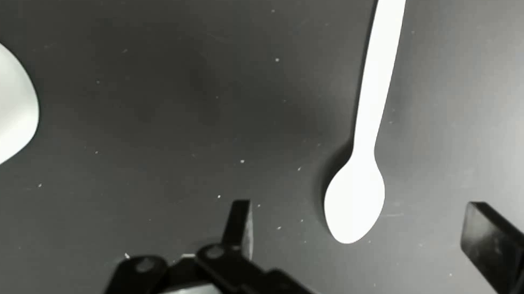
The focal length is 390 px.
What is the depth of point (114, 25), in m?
0.18
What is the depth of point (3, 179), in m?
0.22
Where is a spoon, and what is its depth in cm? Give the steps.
Position in the image: (354, 196)
Edges: (342, 243), (402, 17)
Apparent size = √((402 - 342)² + (243 - 17)²) = 234 px
Actual size ≈ 12.3 cm
Distance = focal length × actual size / apparent size = 390 × 12.3 / 234 = 20.5 cm
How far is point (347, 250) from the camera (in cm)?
23.0
